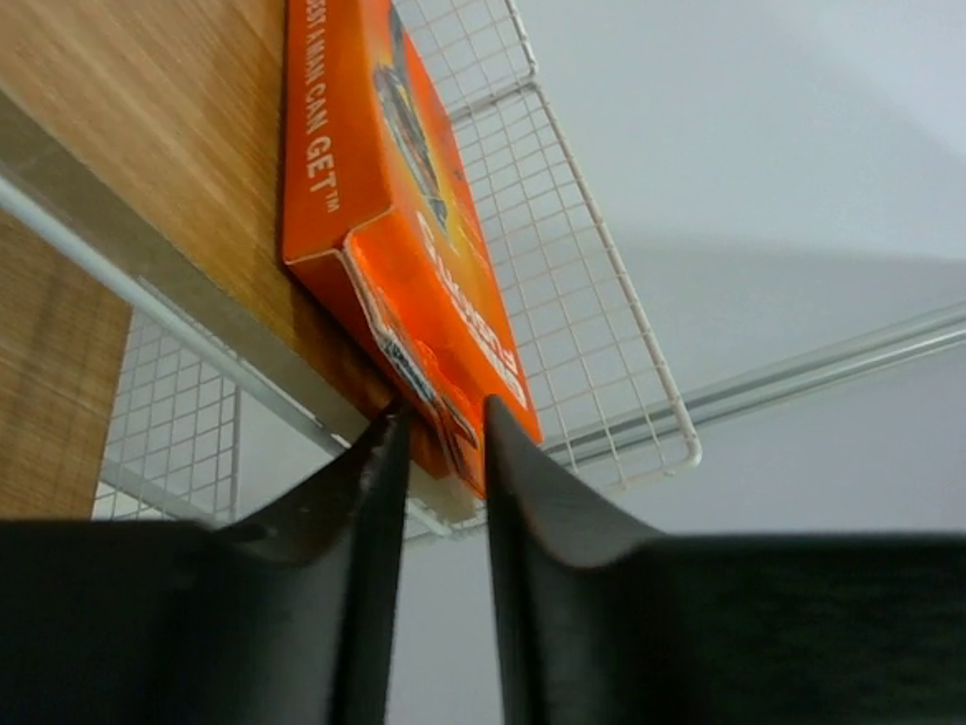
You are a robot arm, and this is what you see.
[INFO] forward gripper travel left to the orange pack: 0.5 inches
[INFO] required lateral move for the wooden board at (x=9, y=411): Left
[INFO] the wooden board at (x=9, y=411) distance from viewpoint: 9.5 inches
